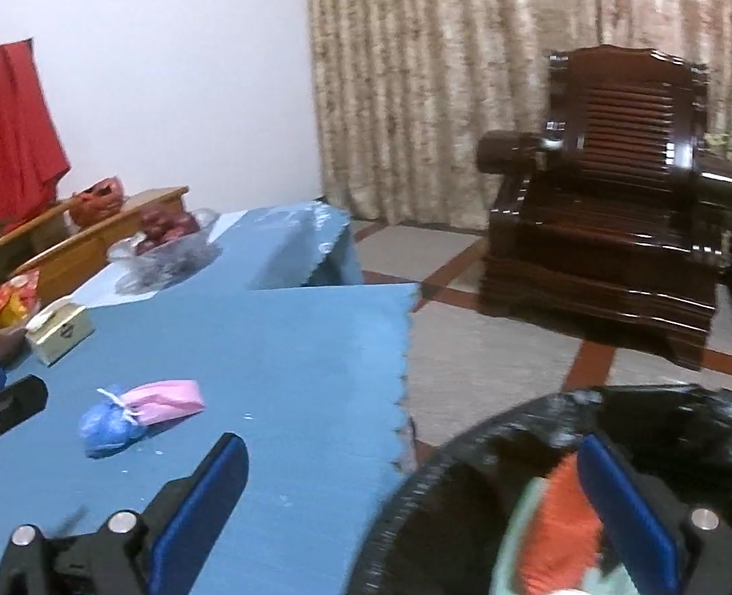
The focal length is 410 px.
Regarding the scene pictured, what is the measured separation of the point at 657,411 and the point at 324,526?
0.269 meters

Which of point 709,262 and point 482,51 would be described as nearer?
point 709,262

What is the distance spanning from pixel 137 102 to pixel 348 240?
54.30 inches

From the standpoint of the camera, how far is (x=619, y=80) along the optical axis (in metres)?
1.279

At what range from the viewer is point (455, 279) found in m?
1.700

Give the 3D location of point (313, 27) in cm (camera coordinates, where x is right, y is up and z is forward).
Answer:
(-39.5, 178.6, 227.6)

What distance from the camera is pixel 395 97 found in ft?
7.075

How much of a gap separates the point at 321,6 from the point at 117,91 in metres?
1.435

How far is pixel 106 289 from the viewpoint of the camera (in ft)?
2.711

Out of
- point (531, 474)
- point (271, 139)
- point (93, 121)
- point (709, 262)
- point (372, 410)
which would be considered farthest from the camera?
point (271, 139)

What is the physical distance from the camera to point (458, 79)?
191.1cm

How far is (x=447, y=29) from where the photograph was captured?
1.808 metres

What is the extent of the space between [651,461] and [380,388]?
263mm

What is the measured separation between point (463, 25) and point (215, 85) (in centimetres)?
134.5

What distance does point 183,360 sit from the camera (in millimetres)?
492

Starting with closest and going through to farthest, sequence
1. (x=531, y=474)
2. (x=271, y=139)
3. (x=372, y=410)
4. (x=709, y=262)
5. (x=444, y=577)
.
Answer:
(x=444, y=577), (x=531, y=474), (x=372, y=410), (x=709, y=262), (x=271, y=139)

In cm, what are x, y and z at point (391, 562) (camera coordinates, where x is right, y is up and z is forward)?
(1.1, -15.8, 20.9)

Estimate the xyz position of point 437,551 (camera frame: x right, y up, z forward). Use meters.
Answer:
(0.044, -0.169, 0.232)

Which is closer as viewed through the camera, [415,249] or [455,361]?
[455,361]

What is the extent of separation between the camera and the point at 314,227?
3.503 feet

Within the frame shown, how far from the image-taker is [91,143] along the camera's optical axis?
4.794 ft

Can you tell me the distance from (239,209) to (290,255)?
5.026ft

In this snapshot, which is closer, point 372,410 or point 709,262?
point 372,410
